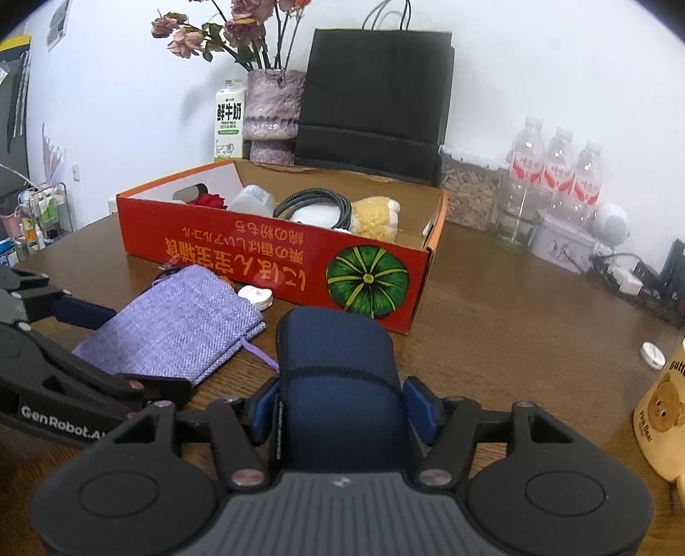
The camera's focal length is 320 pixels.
Query: Is the spot at pixel (x=416, y=40) at a shallower depth than the spot at pixel (x=304, y=62)? (yes/no)
Result: Yes.
Query: how far away is the spot at pixel (x=119, y=143) from the camera in this shot
I need it in millimetres. Digits only.
Result: 856
Query: Please report the distance between the lens and the spot at pixel (x=273, y=180). I need it in millimetres. Digits only.
Result: 448
Query: What depth does the camera see the spot at pixel (x=441, y=313) at (millimetres)? Digits only.
Result: 273
Query: The spot at pixel (x=395, y=433) is how far from the camera (millimetres)? Digits only.
Result: 113
Query: How far is the spot at pixel (x=593, y=184) from where the picture was taken (millimetres)? Digits only.
Result: 406
